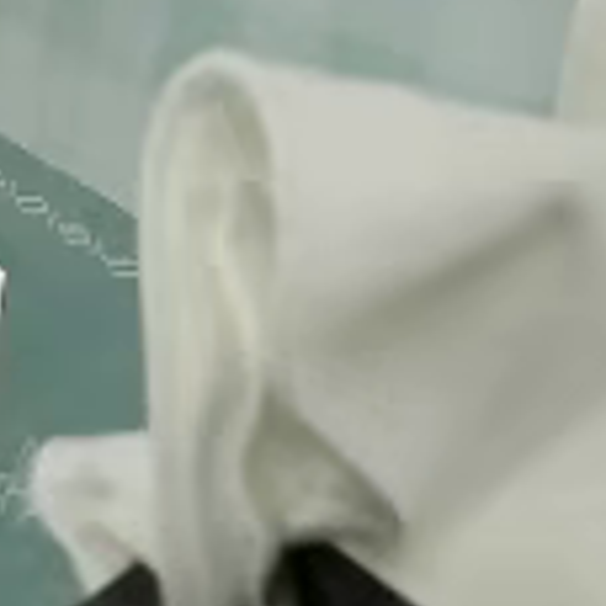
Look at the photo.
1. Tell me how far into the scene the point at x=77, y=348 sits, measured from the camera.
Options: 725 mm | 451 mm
451 mm
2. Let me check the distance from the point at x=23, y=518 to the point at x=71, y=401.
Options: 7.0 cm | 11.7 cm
7.0 cm
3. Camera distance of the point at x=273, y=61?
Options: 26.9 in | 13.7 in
13.7 in
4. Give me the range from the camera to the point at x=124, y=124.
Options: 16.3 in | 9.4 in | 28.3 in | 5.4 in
16.3 in
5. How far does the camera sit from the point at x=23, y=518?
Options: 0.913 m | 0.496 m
0.496 m
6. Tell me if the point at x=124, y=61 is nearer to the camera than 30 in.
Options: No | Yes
Yes
